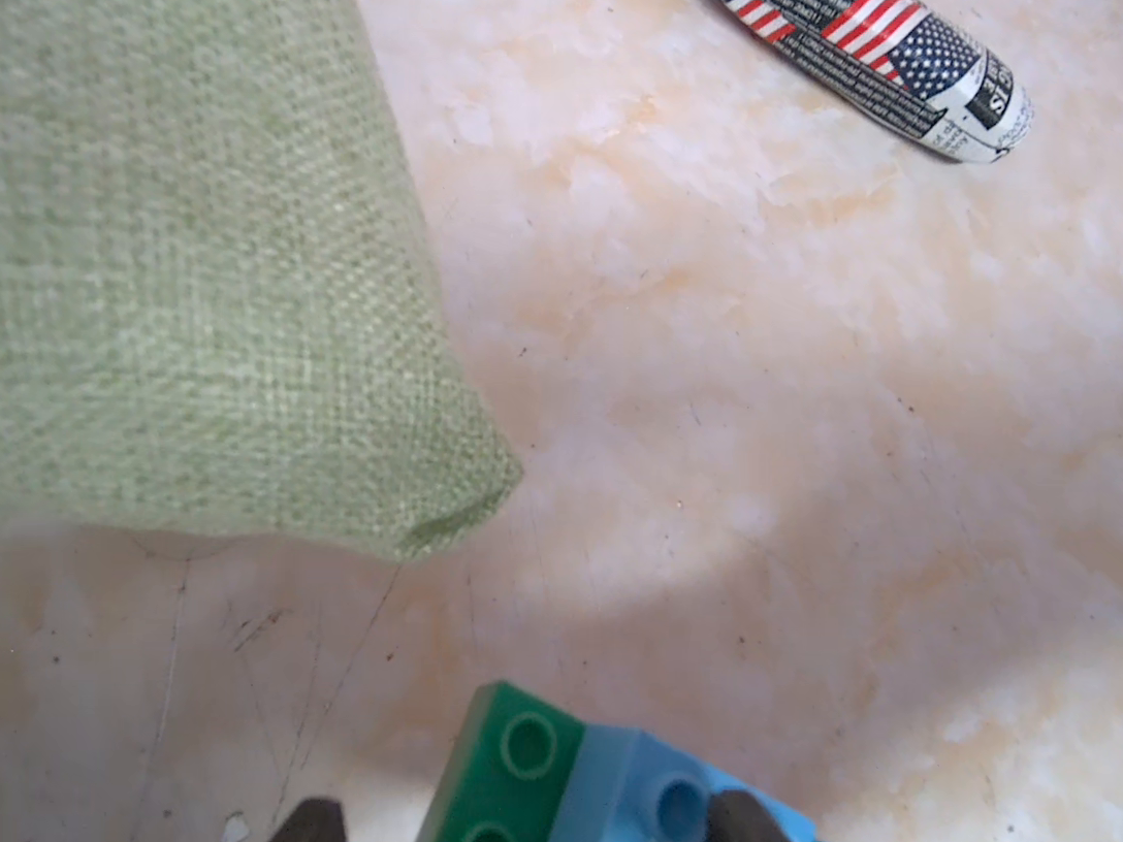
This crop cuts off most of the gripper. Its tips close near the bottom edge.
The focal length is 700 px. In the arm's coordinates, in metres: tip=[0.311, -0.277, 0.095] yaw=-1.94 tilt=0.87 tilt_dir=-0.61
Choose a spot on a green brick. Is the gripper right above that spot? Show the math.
Green brick: at (505, 823)
Where the gripper would land: (497, 820)
Error right in the image ~ 0.001 m
Error up in the image ~ -0.001 m
Image right, in the arm's axes = (cos(yaw), sin(yaw)) = (cos(-1.94), sin(-1.94)) = (-0.361, -0.933)
Image up, in the arm's axes = (-sin(yaw), cos(yaw)) = (0.933, -0.361)
Move = error right * image right + error up * image up = 0.001 * (-0.361, -0.933) + (-0.001) * (0.933, -0.361) = (-0.001, -0.001) m
Target = tip + move = (0.311, -0.277) + (-0.001, -0.001) = (0.310, -0.278) m
Distance to move = sqrt((-0.001)**2 + (-0.001)**2) = 0.001 m
Lined up (within 0.02 m)? 0.001 < 0.02, so yes
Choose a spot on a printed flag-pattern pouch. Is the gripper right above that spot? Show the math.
Printed flag-pattern pouch: at (867, 35)
Where the gripper would land: (497, 820)
Error right in the image ~ 0.164 m
Error up in the image ~ 0.252 m
Image right, in the arm's axes = (cos(yaw), sin(yaw)) = (cos(-1.94), sin(-1.94)) = (-0.361, -0.933)
Image up, in the arm's axes = (-sin(yaw), cos(yaw)) = (0.933, -0.361)
Move = error right * image right + error up * image up = 0.164 * (-0.361, -0.933) + 0.252 * (0.933, -0.361) = (0.176, -0.244) m
Target = tip + move = (0.311, -0.277) + (0.176, -0.244) = (0.487, -0.521) m
Distance to move = sqrt(0.176**2 + (-0.244)**2) = 0.301 m
Lined up (within 0.02 m)? 0.301 >= 0.02, so no
